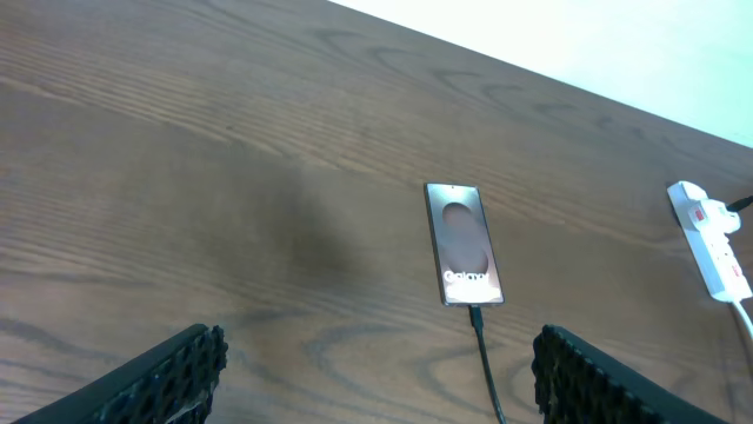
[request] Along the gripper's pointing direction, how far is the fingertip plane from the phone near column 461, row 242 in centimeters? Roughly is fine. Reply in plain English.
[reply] 34 cm in the pointing direction.
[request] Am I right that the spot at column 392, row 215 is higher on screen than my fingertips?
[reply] Yes.
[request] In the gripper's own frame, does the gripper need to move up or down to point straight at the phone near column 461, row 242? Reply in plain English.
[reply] To aim directly at the phone near column 461, row 242, the end effector must shift, in its own frame, down.
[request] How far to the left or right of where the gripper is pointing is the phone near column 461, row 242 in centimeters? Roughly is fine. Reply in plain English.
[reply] 10 cm right to line up with the phone near column 461, row 242.
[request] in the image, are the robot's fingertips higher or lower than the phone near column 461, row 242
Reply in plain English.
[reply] The robot's fingertips are lower in the image.
